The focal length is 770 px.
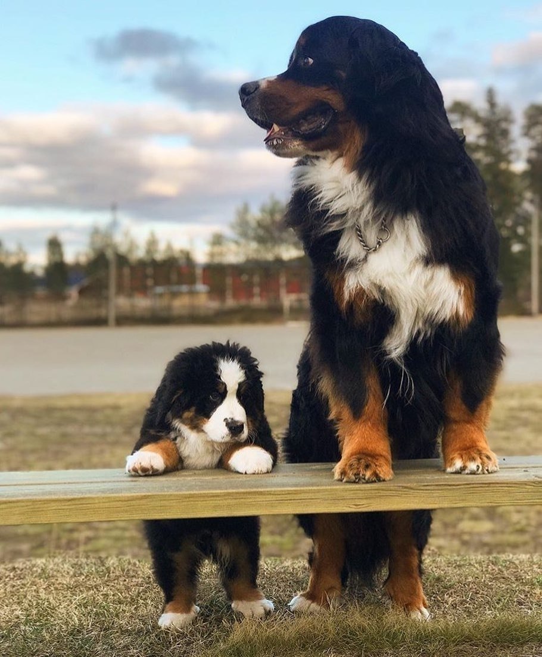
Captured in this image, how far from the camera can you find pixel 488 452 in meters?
3.12

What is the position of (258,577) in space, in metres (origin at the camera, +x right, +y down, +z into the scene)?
(-0.07, 1.42, 4.38)

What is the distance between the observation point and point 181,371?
3197 millimetres

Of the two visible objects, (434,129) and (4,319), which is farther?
(4,319)

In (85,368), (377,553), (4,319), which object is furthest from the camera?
(4,319)

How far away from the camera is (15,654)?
11.2 ft

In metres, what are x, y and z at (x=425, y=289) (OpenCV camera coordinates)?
(0.61, -0.15, 3.01)

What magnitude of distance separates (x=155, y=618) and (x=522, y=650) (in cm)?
171

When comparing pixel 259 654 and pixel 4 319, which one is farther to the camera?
pixel 4 319

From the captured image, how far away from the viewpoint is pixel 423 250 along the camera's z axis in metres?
3.00

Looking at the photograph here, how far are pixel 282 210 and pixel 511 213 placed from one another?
1743 inches

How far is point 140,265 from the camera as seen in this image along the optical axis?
4797cm

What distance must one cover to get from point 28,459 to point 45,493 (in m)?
5.22

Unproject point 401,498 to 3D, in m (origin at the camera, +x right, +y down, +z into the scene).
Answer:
(0.49, 0.64, 2.89)

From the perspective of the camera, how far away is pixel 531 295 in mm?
46688

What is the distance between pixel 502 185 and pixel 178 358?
142ft

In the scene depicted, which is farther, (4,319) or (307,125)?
(4,319)

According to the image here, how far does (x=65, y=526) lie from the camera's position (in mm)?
6395

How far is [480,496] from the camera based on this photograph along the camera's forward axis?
291cm

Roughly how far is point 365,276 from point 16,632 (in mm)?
2375

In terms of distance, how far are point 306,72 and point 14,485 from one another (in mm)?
2006

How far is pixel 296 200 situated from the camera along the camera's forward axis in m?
3.30

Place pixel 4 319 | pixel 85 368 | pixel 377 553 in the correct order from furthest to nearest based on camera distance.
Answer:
pixel 4 319 > pixel 85 368 > pixel 377 553
